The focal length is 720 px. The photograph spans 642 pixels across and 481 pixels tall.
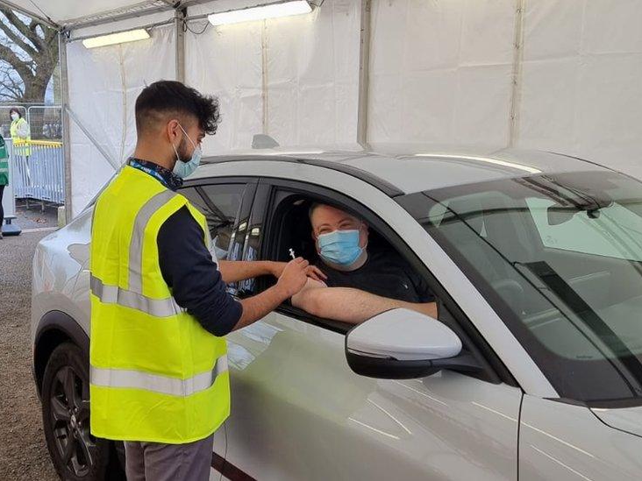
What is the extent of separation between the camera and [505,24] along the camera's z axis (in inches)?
224

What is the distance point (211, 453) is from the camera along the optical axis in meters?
2.30

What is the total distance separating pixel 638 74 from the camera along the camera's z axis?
4967mm

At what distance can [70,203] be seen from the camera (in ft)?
37.9

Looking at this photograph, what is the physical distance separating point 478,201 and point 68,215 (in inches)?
416

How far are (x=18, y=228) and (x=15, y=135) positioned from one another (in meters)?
5.17

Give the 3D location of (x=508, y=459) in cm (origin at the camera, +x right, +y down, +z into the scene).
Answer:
(42, 49, 162)

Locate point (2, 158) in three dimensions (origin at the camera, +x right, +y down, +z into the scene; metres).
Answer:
(-4.94, -1.28, 11.15)

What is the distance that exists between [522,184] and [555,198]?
115 mm

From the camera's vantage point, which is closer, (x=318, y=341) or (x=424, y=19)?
(x=318, y=341)

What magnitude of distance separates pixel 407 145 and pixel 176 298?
131 centimetres

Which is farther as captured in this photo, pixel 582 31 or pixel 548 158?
pixel 582 31

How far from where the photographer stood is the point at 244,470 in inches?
91.6

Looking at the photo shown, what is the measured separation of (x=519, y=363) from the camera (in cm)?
171

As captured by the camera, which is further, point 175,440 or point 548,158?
point 548,158

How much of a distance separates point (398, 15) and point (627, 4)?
2097mm

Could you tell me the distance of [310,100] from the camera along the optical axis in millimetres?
7476

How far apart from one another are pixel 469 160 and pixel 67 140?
9904 mm

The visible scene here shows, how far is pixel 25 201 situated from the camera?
16061 millimetres

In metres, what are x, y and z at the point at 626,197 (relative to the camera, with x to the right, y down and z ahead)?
(1.04, -0.15, 2.48)

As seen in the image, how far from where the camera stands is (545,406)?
64.0 inches

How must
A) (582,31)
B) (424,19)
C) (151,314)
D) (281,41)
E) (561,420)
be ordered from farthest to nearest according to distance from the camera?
(281,41), (424,19), (582,31), (151,314), (561,420)

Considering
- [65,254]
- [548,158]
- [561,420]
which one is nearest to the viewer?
[561,420]
